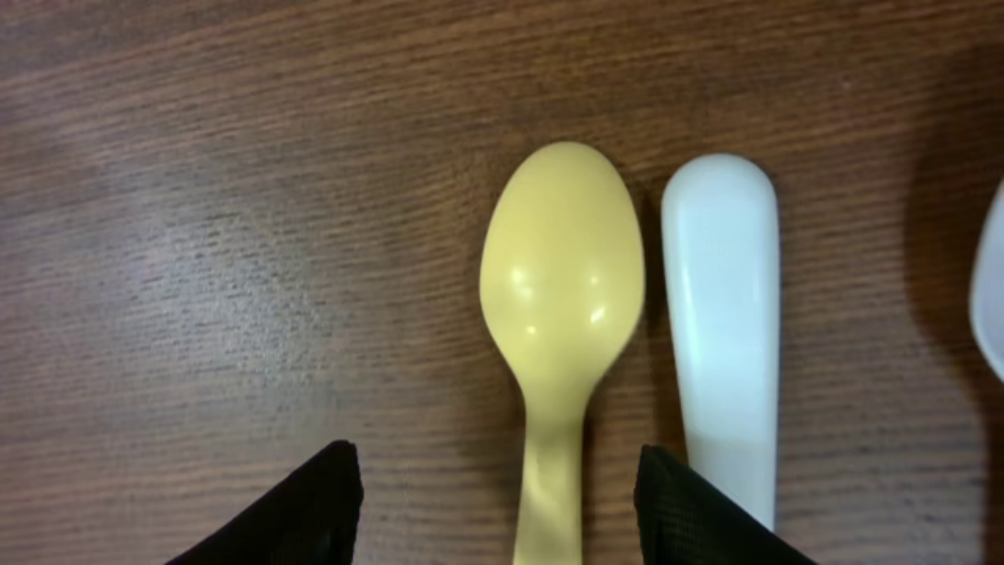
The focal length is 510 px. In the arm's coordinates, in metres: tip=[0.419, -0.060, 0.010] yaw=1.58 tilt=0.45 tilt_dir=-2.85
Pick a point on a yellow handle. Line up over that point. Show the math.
Yellow handle: pixel (549, 531)
Where the gripper would land: (509, 434)
Error right in the image ≈ 0.009 m
Error up in the image ≈ -0.019 m
Image right, in the arm's axes = (cos(yaw), sin(yaw)) = (cos(1.58), sin(1.58)) = (-0.009, 1.000)
Image up, in the arm's axes = (-sin(yaw), cos(yaw)) = (-1.000, -0.009)
Move = error right × image right + error up × image up = 0.009 × (-0.009, 1.000) + (-0.019) × (-1.000, -0.009) = (0.019, 0.009) m
Goal = tip + move = (0.419, -0.060) + (0.019, 0.009) = (0.438, -0.051) m
Length of the move = √(0.019² + 0.009²) = 0.021 m
Already lined up (within 0.02 m)? 0.021 ≥ 0.02, so no
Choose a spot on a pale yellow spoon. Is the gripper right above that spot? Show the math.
Pale yellow spoon: pixel (562, 267)
Where the gripper would land: (509, 434)
Error right in the image ≈ 0.011 m
Error up in the image ≈ 0.037 m
Image right, in the arm's axes = (cos(yaw), sin(yaw)) = (cos(1.58), sin(1.58)) = (-0.009, 1.000)
Image up, in the arm's axes = (-sin(yaw), cos(yaw)) = (-1.000, -0.009)
Move = error right × image right + error up × image up = 0.011 × (-0.009, 1.000) + 0.037 × (-1.000, -0.009) = (-0.037, 0.011) m
Goal = tip + move = (0.419, -0.060) + (-0.037, 0.011) = (0.382, -0.049) m
Length of the move = √((-0.037)² + 0.011²) = 0.039 m
Lined up (within 0.02 m)? 0.039 ≥ 0.02, so no
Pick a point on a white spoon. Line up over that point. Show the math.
White spoon: pixel (719, 204)
Where the gripper would land: (509, 434)
Error right in the image ≈ 0.042 m
Error up in the image ≈ 0.050 m
Image right, in the arm's axes = (cos(yaw), sin(yaw)) = (cos(1.58), sin(1.58)) = (-0.009, 1.000)
Image up, in the arm's axes = (-sin(yaw), cos(yaw)) = (-1.000, -0.009)
Move = error right × image right + error up × image up = 0.042 × (-0.009, 1.000) + 0.050 × (-1.000, -0.009) = (-0.050, 0.042) m
Goal = tip + move = (0.419, -0.060) + (-0.050, 0.042) = (0.369, -0.018) m
Length of the move = √((-0.050)² + 0.042²) = 0.065 m
Already lined up (within 0.02 m)? 0.065 ≥ 0.02, so no
